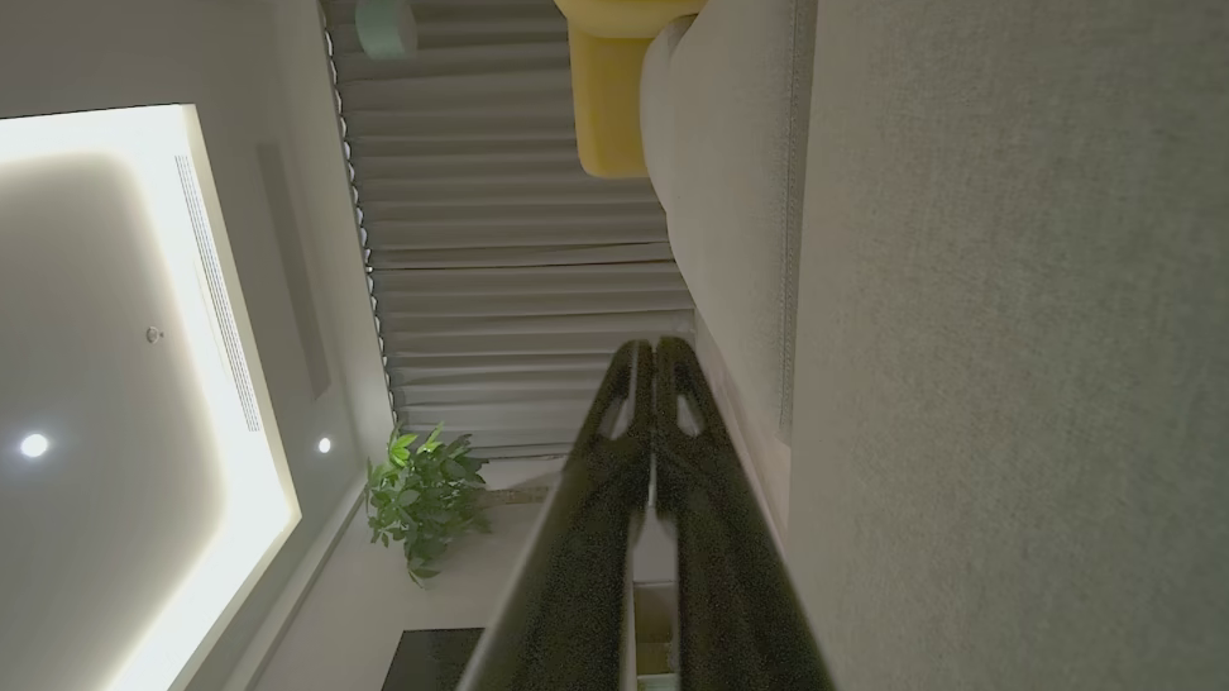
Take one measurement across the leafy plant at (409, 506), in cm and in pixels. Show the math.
Physical size ≈ 72.1 cm
Edge pixels: (370, 540), (471, 455)
Apparent size = √((471 - 370)² + (540 - 455)²) = 132 px
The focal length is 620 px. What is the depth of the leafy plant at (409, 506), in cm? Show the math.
Distance = focal length · physical size / apparent size = 620 · 72.1 / 132 = 338.7 cm
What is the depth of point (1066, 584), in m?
0.16
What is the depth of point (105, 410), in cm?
225.8
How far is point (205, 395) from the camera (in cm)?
276.2
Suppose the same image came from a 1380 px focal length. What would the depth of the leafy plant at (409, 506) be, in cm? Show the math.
Distance = focal length · physical size / apparent size = 1380 · 72.1 / 132 = 753.8 cm
